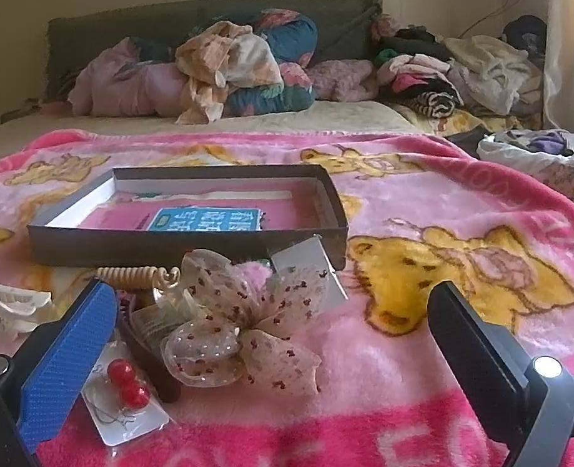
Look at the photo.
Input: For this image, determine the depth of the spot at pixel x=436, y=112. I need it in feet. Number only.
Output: 5.1
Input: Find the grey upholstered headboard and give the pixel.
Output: x=152, y=30
